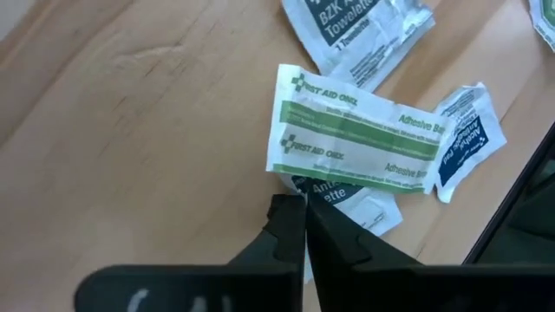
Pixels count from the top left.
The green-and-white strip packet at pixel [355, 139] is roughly 34 mm across.
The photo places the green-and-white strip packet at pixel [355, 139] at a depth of 102 mm.
